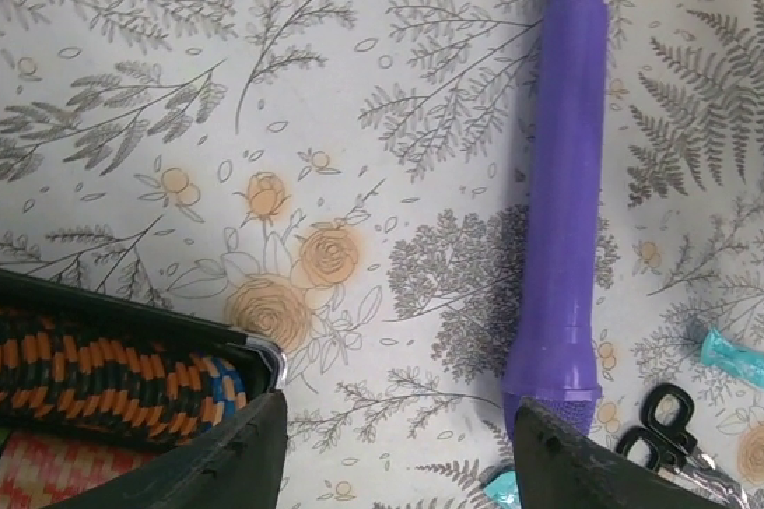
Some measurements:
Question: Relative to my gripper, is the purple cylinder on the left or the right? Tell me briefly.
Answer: Should be right.

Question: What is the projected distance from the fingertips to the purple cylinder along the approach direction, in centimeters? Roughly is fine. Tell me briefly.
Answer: The purple cylinder: 9 cm.

